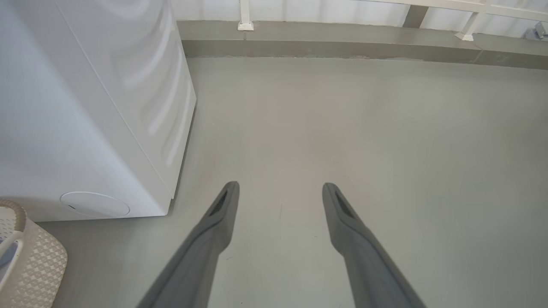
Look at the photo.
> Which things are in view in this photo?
The photo shows a white appliance-like cabinet, part of a woven-look basket, a grey floor, a low kerb, a pale railing and two gripper fingers.
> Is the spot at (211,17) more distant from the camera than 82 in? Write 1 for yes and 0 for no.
0
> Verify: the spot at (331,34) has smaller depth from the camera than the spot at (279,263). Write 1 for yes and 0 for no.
0
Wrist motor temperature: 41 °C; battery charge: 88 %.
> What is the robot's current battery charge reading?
The battery charge reading is 88 %.
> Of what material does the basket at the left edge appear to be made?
Moulded plastic
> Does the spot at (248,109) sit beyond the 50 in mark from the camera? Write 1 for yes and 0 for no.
0
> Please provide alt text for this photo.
A robot gripper is held above a bare grey floor beside a white cabinet-like object, with a railing in the background.
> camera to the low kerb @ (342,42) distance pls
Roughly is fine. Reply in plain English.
Around 34 in.
